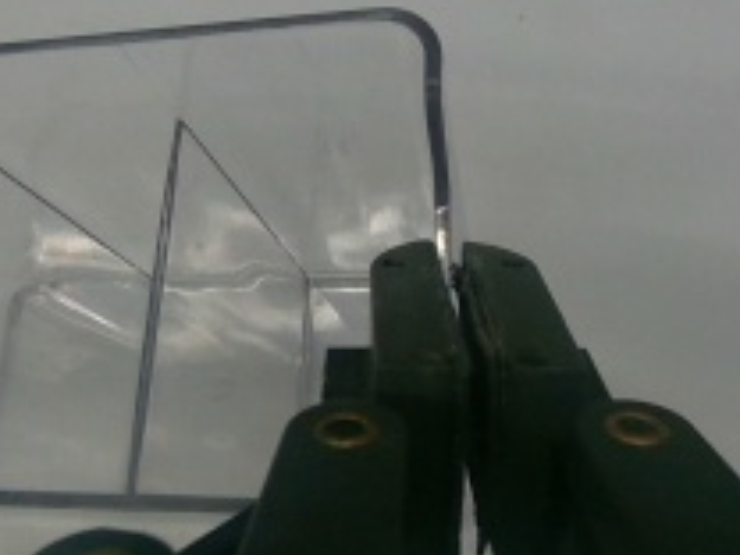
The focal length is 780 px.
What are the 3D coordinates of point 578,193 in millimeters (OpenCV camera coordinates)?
(52, -21, 192)

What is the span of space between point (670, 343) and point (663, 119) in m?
0.057

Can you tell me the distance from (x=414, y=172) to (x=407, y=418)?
0.131 m

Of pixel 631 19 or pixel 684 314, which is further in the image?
pixel 631 19

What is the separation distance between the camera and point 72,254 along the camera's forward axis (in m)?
0.214

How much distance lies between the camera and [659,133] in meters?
0.193

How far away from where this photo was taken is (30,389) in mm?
205

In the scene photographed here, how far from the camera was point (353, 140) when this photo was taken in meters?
0.209

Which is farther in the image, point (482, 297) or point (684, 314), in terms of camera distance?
point (684, 314)

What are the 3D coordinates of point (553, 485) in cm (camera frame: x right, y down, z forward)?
(1.8, 2.1, 7.8)

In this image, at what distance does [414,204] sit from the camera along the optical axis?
20.1 cm

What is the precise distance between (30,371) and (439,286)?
150 mm

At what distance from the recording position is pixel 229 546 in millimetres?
66

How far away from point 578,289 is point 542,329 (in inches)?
4.15

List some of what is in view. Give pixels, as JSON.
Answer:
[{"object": "clear organizer", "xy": [37, 265]}]

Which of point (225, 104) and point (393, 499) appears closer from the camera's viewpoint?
point (393, 499)

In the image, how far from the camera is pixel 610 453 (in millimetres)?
69

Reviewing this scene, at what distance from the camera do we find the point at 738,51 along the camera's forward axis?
195 millimetres
